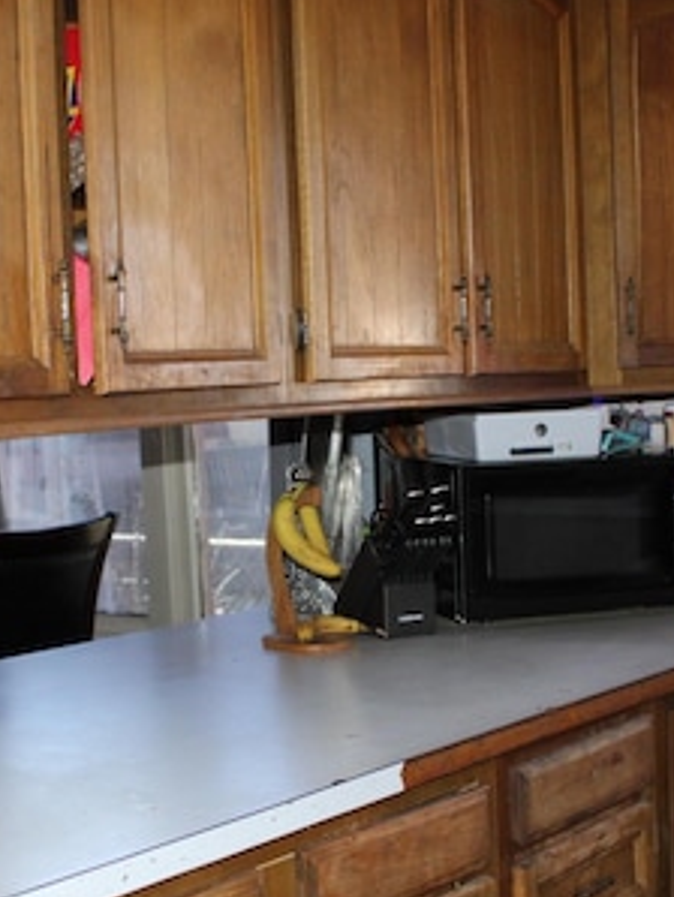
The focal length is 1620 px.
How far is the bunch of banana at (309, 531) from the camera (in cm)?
277.3
